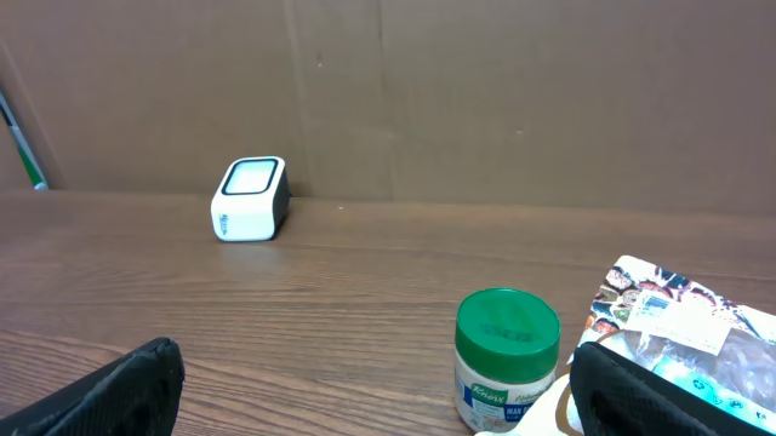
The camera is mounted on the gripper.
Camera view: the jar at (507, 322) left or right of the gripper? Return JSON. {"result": "right"}
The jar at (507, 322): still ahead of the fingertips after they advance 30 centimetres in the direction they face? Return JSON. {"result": false}
